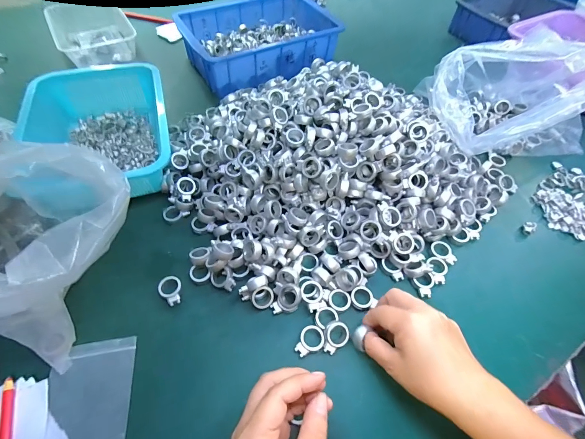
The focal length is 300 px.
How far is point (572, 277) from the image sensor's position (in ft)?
1.328

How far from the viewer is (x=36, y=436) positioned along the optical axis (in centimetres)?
28.2

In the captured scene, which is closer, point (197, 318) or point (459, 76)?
point (197, 318)

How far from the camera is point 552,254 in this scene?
42.0 cm

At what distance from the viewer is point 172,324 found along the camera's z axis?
1.112ft

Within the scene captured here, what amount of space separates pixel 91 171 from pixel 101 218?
4.7 centimetres

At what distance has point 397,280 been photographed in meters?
0.380

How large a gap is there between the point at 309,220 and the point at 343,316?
0.121 meters

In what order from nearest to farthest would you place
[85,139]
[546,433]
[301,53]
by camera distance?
[546,433], [85,139], [301,53]

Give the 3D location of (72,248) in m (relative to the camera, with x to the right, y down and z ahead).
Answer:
(-0.187, 0.025, 0.254)

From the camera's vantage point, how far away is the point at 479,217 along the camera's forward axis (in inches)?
17.31

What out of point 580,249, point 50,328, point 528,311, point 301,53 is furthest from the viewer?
point 301,53

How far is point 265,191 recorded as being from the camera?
42.0 cm

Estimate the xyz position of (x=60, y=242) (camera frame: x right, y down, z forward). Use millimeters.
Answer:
(-197, 19, 254)

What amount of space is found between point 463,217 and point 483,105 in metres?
0.294

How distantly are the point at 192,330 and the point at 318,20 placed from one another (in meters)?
0.657

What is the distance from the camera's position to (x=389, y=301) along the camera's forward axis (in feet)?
1.052

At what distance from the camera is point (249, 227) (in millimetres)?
400

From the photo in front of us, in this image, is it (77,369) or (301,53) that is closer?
(77,369)

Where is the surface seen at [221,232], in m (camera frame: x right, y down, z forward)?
(-0.093, 0.016, 0.396)

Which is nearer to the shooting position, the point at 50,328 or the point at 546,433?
the point at 546,433

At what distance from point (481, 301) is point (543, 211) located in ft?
0.665

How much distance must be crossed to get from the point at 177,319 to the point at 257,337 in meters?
0.093
